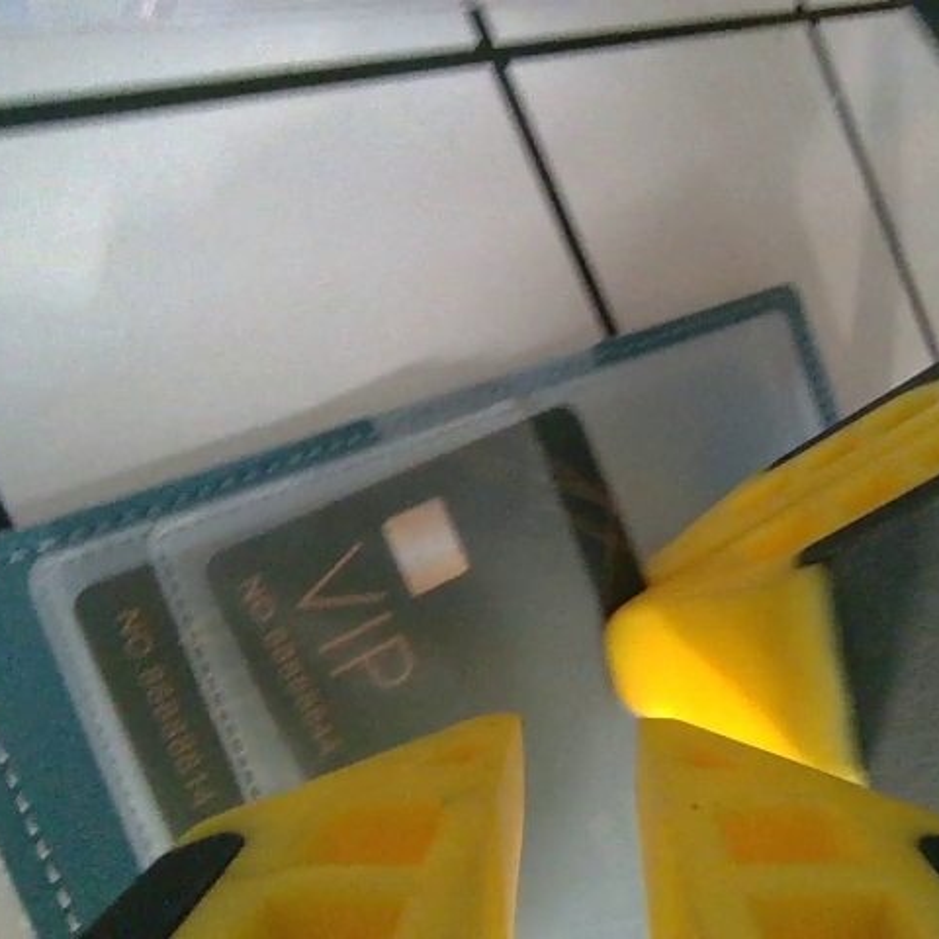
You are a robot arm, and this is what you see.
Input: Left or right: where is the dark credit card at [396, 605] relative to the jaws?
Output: Left.
